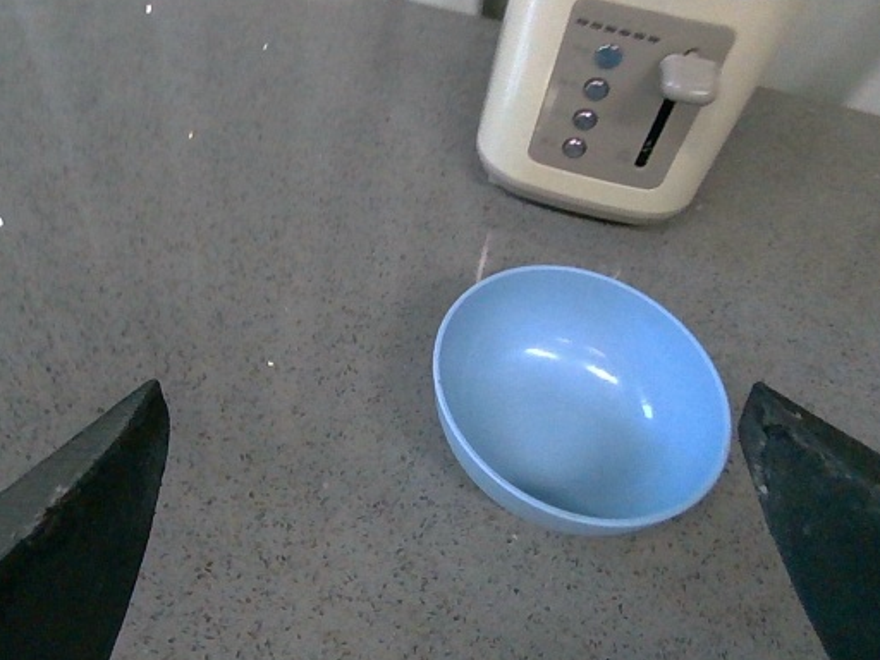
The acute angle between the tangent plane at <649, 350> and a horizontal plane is 70°.
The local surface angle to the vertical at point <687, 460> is 23°.
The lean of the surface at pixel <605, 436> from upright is 73°.
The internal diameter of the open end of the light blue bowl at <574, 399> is 130 mm.
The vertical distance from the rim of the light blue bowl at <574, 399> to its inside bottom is 53 mm.
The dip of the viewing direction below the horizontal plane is 49°.
